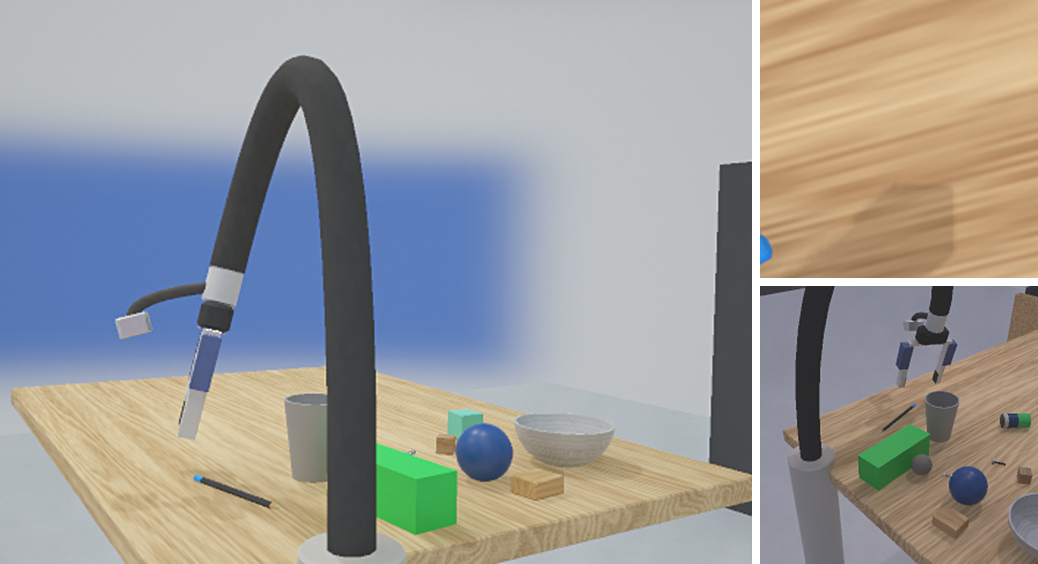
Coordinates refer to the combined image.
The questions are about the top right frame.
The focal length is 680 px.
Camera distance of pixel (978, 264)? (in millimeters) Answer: 176 millimeters
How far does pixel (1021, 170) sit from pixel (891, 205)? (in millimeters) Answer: 33 millimeters
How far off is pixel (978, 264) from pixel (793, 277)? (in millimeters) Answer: 47 millimeters
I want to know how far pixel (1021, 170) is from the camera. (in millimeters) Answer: 171 millimeters
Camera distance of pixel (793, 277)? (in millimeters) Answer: 174 millimeters
